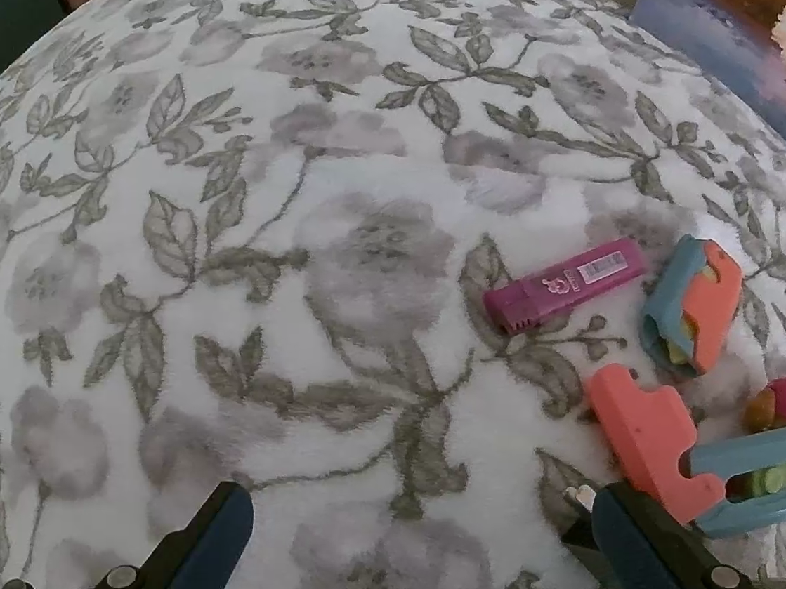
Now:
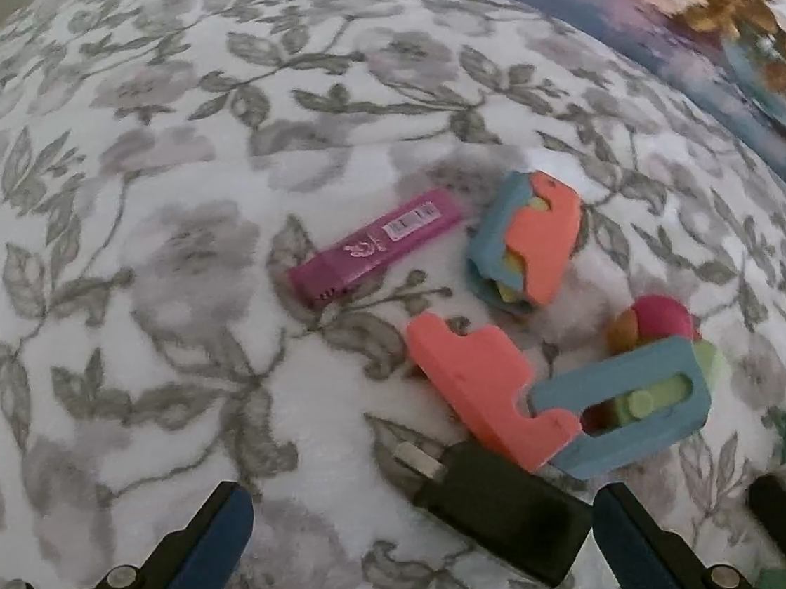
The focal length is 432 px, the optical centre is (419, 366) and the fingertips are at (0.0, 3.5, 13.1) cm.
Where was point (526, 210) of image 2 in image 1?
[700, 278]
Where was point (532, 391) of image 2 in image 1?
[691, 453]
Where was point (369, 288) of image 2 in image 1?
[556, 324]
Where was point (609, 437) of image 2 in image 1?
[743, 505]
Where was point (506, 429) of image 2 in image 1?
[666, 485]
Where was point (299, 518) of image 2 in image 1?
[456, 540]
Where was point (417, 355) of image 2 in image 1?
[598, 401]
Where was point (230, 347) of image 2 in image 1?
[414, 358]
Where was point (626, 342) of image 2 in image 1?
[763, 420]
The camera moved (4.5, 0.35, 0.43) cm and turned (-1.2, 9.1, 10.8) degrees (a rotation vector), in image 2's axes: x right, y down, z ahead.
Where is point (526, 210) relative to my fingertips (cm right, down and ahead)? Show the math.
Match in image 1: (700, 278)
Lens distortion: too large to triangulate
Depth ≈ 17.8 cm
Right of the camera ≈ 4.7 cm
Down from the camera ≈ -6.9 cm
From the fingertips = (right, down, depth) - fingertips = (4.7, -6.9, 17.8) - (0.0, 3.5, 13.1) = (4.7, -10.4, 4.7) cm
Is that point where the fingertips would close? no
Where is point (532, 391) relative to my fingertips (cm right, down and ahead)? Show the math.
Match in image 1: (691, 453)
Lens distortion: too large to triangulate
Depth ≈ 15.0 cm
Right of the camera = (x - centre x) * depth / focal length = (532 - 419) * 15.0 / 432 = 3.9 cm
Down from the camera = (y - centre y) * depth / focal length = (391 - 366) * 15.0 / 432 = 0.9 cm
From the fingertips = (right, down, depth) - fingertips = (3.9, 0.9, 15.0) - (0.0, 3.5, 13.1) = (3.9, -2.6, 1.9) cm
Is that point where the fingertips would close? no
